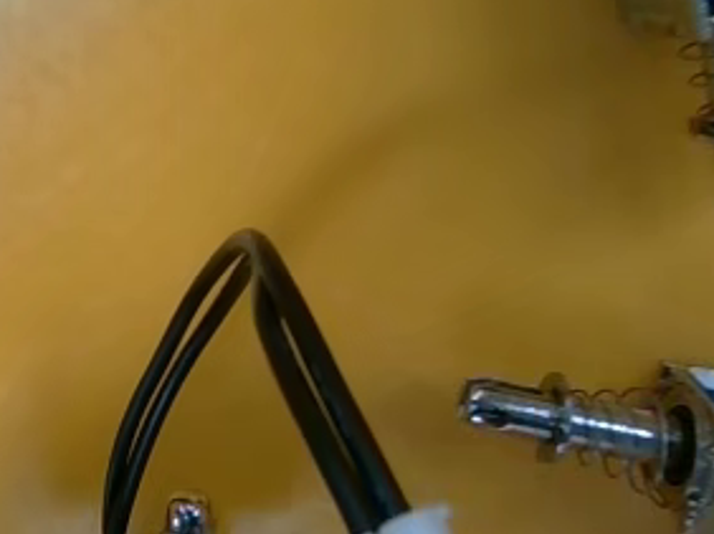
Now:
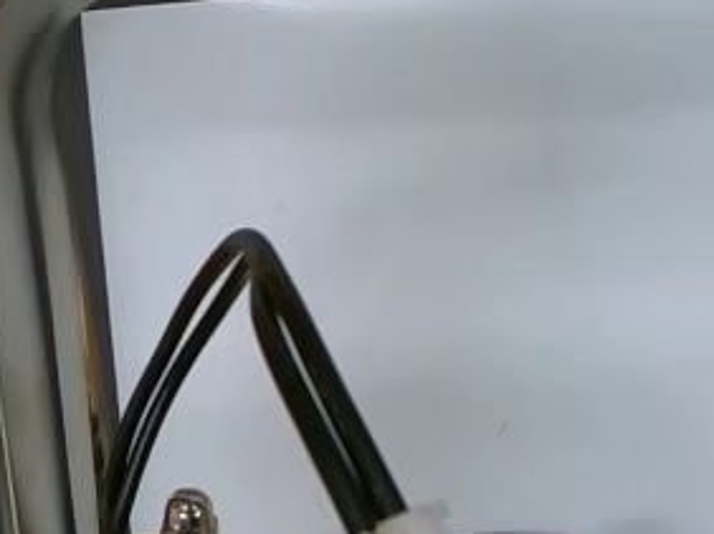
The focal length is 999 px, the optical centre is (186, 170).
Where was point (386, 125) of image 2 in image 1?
out of view
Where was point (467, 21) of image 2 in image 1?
out of view
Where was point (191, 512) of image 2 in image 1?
moved
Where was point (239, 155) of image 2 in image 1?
out of view
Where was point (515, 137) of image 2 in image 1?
out of view
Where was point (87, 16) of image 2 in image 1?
out of view
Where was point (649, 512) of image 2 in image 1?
out of view
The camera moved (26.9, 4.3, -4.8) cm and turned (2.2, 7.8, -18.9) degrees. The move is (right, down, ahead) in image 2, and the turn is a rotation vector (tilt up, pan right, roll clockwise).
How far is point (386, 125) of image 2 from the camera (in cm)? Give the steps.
Match in image 1: out of view, so can't triangulate
Estimated depth ≈ 16.6 cm
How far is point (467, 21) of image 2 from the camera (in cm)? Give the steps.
Match in image 1: out of view, so can't triangulate
Estimated depth ≈ 16.2 cm
